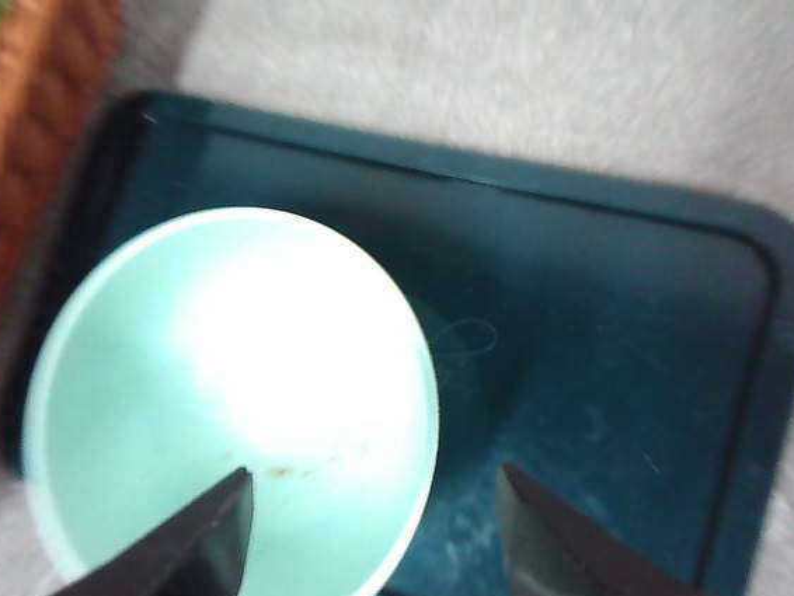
In the eye-in-hand camera, the up/down gap between the gripper's aim and the wicker basket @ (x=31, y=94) is 2.8 inches up.
Moving straight along its axis, the tool tip reaches the level of the bowl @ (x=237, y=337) after 4.2 inches.
The remaining forward travel before the fingers are even with the wicker basket is 5.3 inches.
Seen from the wrist camera, the wicker basket is offset from the fingertips by 4.7 inches left.
The side of the gripper that the bowl is on is the left.
